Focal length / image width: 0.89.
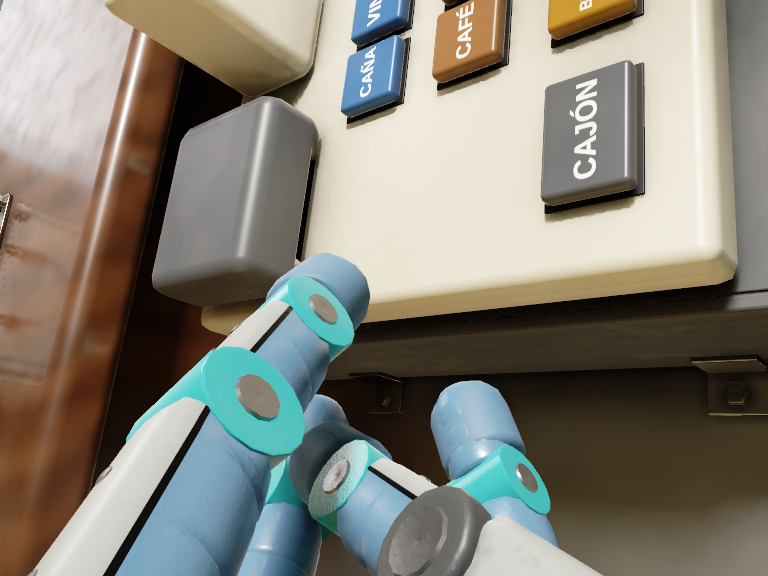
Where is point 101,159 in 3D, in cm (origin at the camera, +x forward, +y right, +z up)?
(48.4, -19.9, 9.0)

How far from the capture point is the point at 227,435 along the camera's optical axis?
0.07 m

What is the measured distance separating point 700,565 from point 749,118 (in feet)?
0.74

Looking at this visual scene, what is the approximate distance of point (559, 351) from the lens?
383 mm

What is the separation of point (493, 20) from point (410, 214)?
109 millimetres

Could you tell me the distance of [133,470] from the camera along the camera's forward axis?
6.1cm

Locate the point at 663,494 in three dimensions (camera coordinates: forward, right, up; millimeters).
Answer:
(381, 155, -115)

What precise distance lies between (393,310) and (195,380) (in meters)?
0.30

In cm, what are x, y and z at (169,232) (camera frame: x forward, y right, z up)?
(43.6, -13.6, 3.5)

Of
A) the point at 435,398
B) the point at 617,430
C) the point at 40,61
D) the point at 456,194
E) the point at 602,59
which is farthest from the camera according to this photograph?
the point at 40,61

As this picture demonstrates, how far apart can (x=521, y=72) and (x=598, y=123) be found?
6.9 cm

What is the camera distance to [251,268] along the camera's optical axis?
0.39m

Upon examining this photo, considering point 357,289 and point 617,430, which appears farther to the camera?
point 617,430

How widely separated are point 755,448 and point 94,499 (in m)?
0.38

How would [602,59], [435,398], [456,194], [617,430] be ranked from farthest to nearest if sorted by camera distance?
[435,398]
[617,430]
[456,194]
[602,59]

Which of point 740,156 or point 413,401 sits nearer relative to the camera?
point 740,156

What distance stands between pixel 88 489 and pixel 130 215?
0.19 m

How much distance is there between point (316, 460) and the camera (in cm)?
11.1

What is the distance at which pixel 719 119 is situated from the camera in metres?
0.28

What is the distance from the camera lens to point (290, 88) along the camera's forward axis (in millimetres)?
486

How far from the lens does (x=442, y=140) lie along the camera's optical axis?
37.2 centimetres

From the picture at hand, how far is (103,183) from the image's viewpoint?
0.48 m
